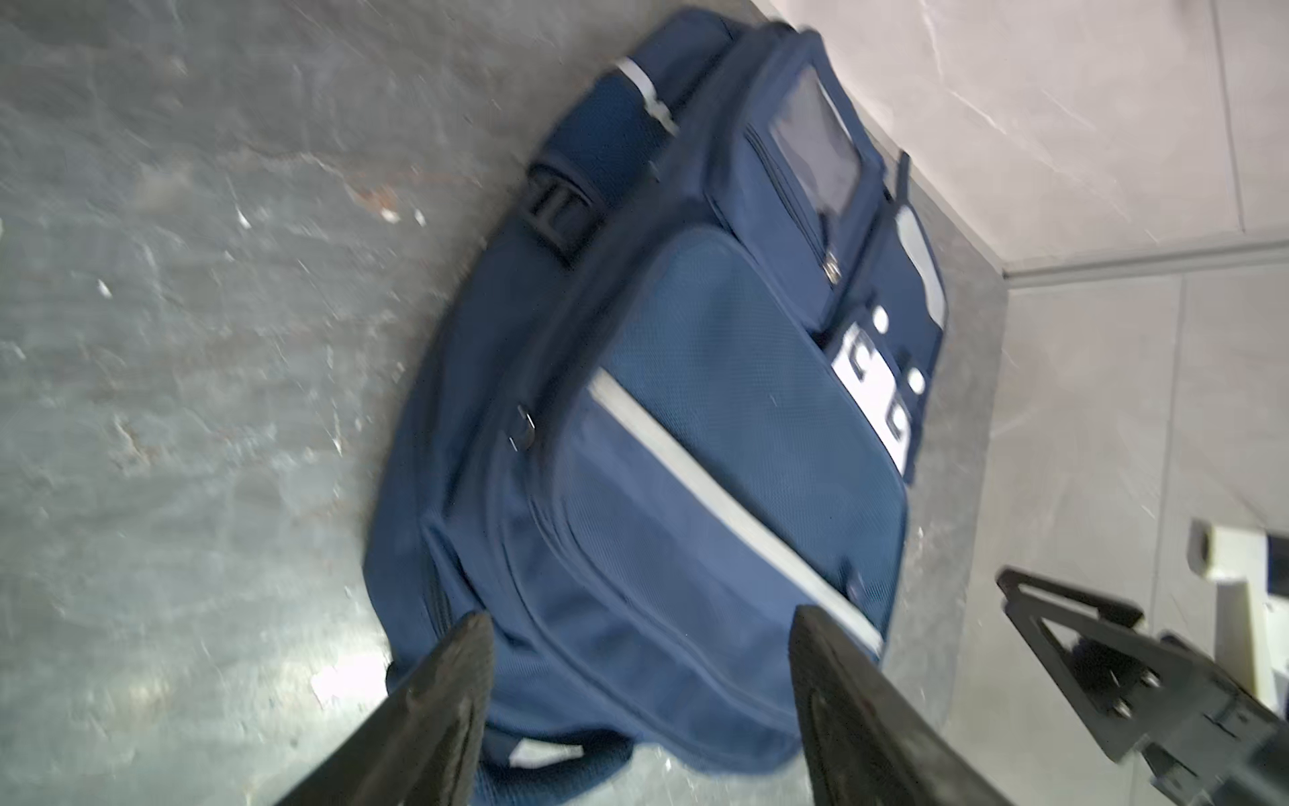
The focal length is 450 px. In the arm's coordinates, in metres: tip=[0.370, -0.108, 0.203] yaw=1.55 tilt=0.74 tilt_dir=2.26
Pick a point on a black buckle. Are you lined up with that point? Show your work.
Black buckle: at (557, 211)
Spot straight below the gripper: (507, 534)
Error right in the image ≈ 0.040 m
Error up in the image ≈ 0.132 m
Image right, in the arm's axes = (cos(yaw), sin(yaw)) = (cos(1.55), sin(1.55)) = (0.021, 1.000)
Image up, in the arm's axes = (-sin(yaw), cos(yaw)) = (-1.000, 0.021)
Move = error right · image right + error up · image up = 0.040 · (0.021, 1.000) + 0.132 · (-1.000, 0.021) = (-0.131, 0.043) m
Target = tip + move = (0.370, -0.108) + (-0.131, 0.043) = (0.239, -0.065) m
Length of the move = √((-0.131)² + 0.043²) = 0.138 m
Lined up (within 0.02 m)? 0.138 ≥ 0.02, so no
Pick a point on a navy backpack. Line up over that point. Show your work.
Navy backpack: at (651, 455)
Spot straight below the gripper: (507, 534)
Error right in the image ≈ 0.055 m
Error up in the image ≈ 0.024 m
Image right, in the arm's axes = (cos(yaw), sin(yaw)) = (cos(1.55), sin(1.55)) = (0.021, 1.000)
Image up, in the arm's axes = (-sin(yaw), cos(yaw)) = (-1.000, 0.021)
Move = error right · image right + error up · image up = 0.055 · (0.021, 1.000) + 0.024 · (-1.000, 0.021) = (-0.023, 0.056) m
Target = tip + move = (0.370, -0.108) + (-0.023, 0.056) = (0.347, -0.052) m
Length of the move = √((-0.023)² + 0.056²) = 0.061 m
Lined up already (within 0.02 m)? 0.061 ≥ 0.02, so no
